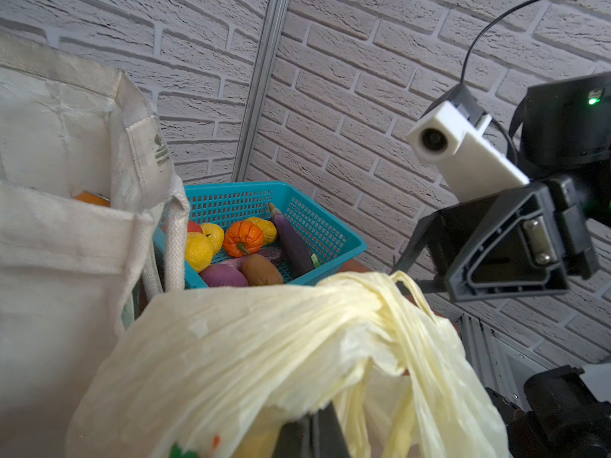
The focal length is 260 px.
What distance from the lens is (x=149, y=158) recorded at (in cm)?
23.0

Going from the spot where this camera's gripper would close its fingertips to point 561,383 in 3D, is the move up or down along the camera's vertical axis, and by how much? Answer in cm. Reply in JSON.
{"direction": "down", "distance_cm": 13.4}

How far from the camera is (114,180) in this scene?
0.778ft

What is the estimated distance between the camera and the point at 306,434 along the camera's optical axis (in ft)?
0.212

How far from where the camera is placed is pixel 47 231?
0.388 feet

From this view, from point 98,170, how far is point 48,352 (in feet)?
0.885

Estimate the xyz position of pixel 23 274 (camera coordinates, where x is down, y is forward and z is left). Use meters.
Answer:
(0.020, 0.126, 0.135)

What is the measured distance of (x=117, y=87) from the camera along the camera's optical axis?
30.7cm

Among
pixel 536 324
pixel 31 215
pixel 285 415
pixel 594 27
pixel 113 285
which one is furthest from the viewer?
pixel 536 324

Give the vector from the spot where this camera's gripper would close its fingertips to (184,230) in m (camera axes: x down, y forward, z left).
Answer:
(-0.053, 0.096, 0.088)

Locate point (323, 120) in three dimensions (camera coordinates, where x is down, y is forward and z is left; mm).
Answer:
(-261, 673, -47)

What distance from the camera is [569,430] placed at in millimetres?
298

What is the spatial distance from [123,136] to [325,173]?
1.675ft

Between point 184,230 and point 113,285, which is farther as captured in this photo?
point 184,230

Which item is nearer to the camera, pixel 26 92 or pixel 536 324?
pixel 26 92

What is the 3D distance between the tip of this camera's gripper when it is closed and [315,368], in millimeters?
27

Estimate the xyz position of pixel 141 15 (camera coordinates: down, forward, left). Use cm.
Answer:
(-31.4, 42.4, 25.8)

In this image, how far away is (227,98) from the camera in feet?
2.148

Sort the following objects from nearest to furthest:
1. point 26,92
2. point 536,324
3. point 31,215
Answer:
point 31,215 < point 26,92 < point 536,324

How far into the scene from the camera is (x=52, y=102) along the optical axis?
0.979 feet

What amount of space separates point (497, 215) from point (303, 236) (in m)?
0.473

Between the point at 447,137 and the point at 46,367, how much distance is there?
28.8cm

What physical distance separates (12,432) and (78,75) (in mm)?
313

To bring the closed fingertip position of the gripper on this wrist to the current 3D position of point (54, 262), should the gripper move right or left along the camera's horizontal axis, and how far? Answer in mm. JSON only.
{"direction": "left", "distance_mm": 121}

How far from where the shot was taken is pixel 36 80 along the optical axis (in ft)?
0.930

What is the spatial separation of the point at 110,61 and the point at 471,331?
877mm

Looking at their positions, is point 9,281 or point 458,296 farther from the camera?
point 458,296
